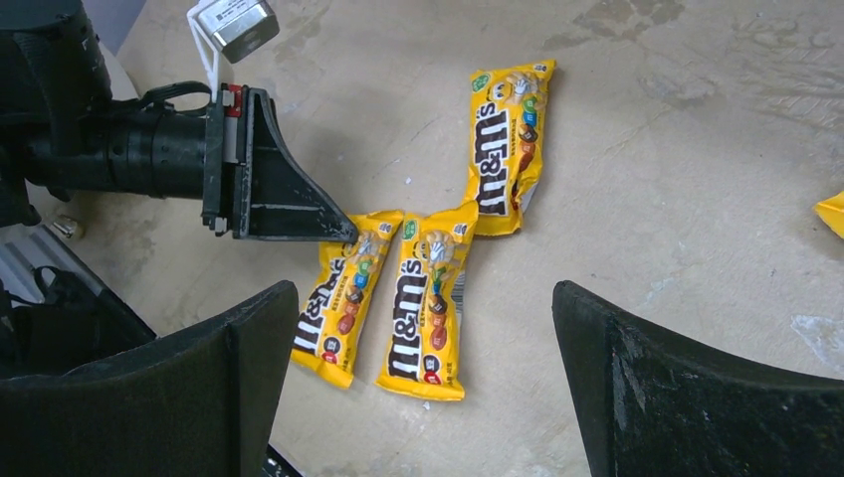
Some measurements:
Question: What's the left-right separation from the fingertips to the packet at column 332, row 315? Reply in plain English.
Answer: Taken left-right from the claw, the packet at column 332, row 315 is located 6.8 cm to the left.

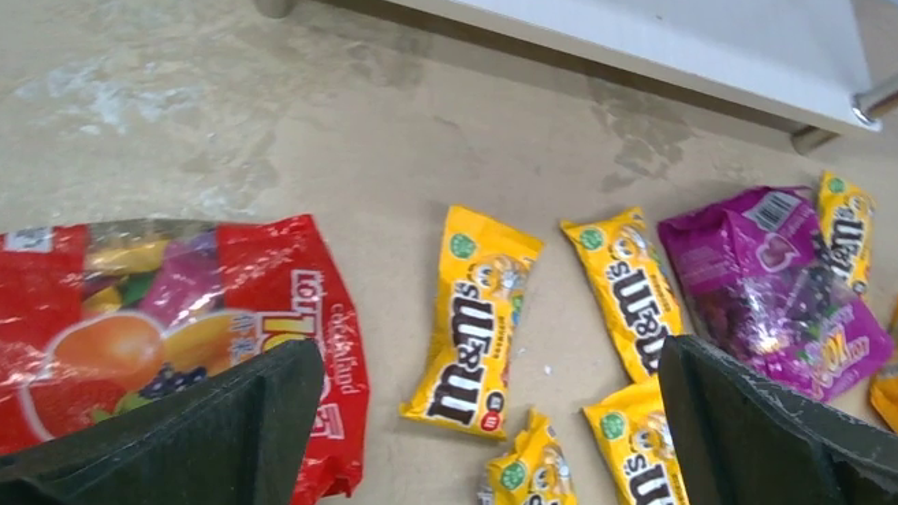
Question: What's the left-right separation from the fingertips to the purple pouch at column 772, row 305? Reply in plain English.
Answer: Taken left-right from the claw, the purple pouch at column 772, row 305 is located 17.0 cm to the right.

